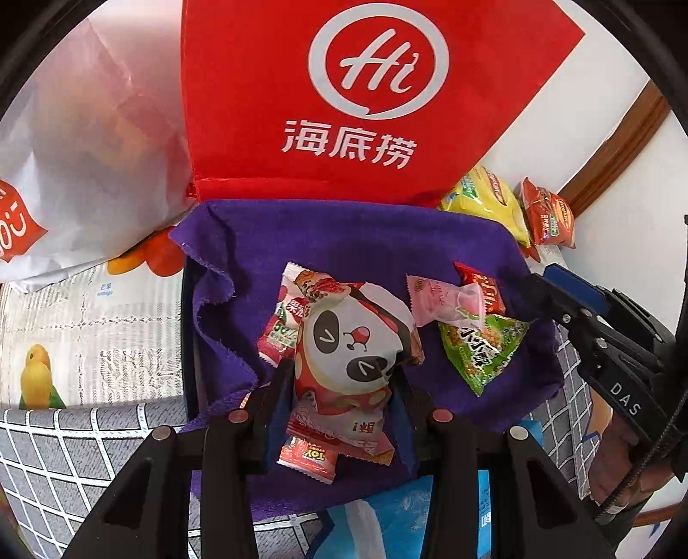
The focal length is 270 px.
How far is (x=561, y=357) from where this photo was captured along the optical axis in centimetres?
25.9

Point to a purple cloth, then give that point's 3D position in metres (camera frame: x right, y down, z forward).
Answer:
(344, 232), at (0.004, -0.057, 0.223)

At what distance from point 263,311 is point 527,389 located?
264 mm

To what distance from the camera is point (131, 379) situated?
13.8 centimetres

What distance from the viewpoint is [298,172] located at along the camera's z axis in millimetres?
179

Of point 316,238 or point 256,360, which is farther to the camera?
point 316,238

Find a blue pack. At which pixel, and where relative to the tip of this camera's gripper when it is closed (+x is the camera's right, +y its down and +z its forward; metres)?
[387,516], offset (0.025, 0.078, -0.030)

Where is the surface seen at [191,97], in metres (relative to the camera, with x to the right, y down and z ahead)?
(-0.085, -0.116, 0.101)

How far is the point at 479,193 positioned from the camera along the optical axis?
0.266 metres

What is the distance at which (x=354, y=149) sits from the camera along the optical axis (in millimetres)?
166

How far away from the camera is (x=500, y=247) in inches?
10.52

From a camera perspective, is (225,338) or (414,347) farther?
(225,338)

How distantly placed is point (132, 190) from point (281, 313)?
14.5 centimetres

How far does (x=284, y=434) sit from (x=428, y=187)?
214mm

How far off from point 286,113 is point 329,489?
0.740 ft

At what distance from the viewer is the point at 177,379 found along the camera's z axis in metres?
0.151

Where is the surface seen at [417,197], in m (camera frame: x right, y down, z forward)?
(0.070, -0.091, 0.218)

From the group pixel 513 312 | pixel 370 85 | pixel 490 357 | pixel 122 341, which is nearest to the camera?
pixel 370 85

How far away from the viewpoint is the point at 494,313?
212 millimetres

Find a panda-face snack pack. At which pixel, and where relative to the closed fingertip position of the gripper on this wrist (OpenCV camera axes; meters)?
(353, 339), offset (0.005, -0.020, -0.038)
